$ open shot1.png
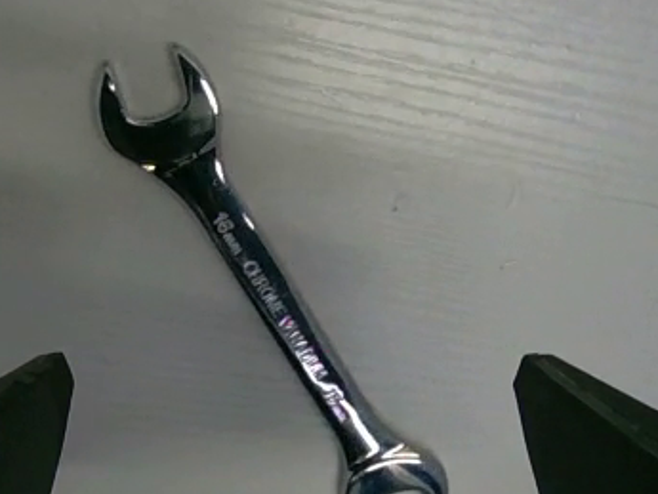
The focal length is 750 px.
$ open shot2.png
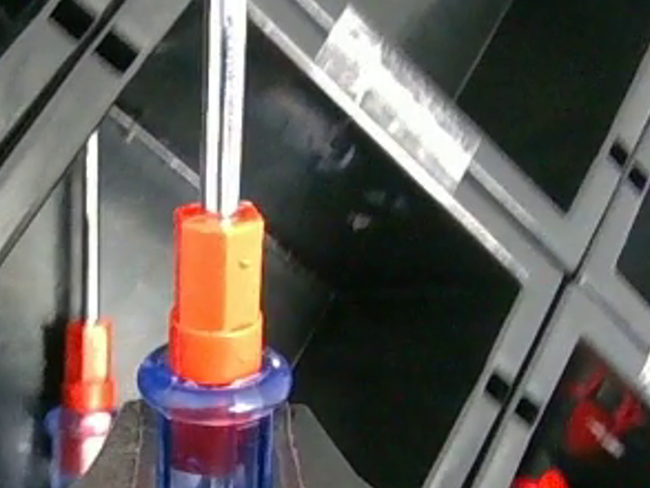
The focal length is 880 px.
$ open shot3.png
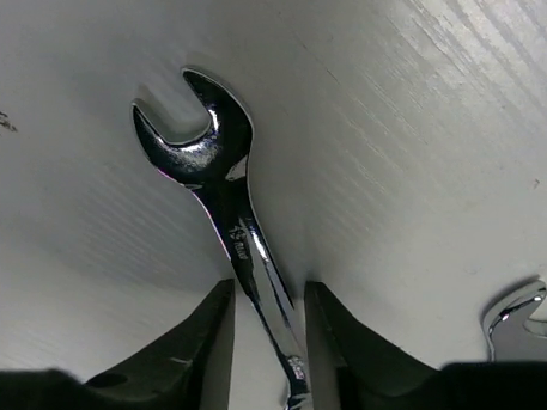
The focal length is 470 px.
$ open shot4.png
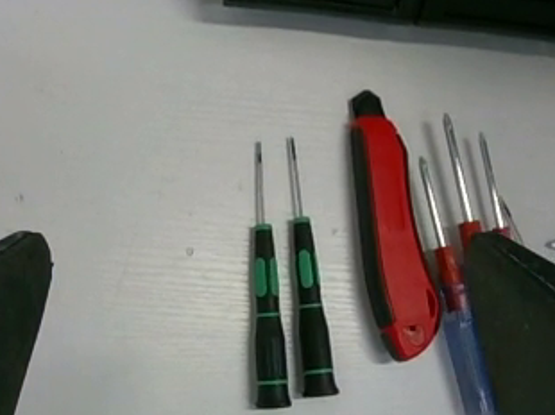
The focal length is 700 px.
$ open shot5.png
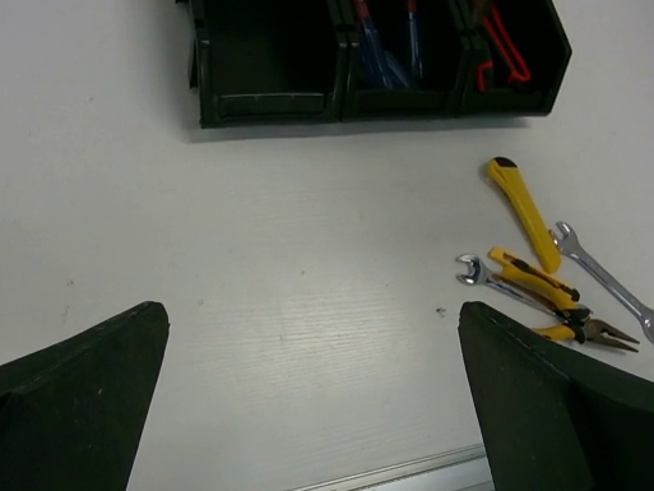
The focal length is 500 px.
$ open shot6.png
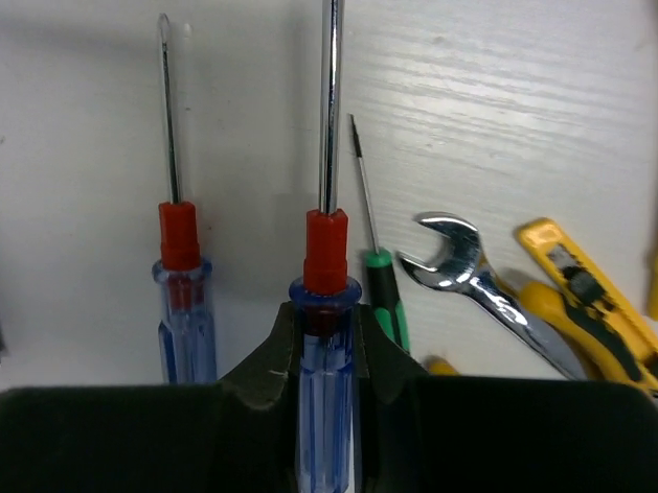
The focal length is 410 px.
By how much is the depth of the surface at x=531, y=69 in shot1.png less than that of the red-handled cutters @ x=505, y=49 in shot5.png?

11.7 inches.

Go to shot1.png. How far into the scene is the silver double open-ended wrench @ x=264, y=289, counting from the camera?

8.5 inches.

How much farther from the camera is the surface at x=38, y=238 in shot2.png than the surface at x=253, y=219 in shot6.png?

2.6 inches.

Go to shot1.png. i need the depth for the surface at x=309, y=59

8.0 inches.

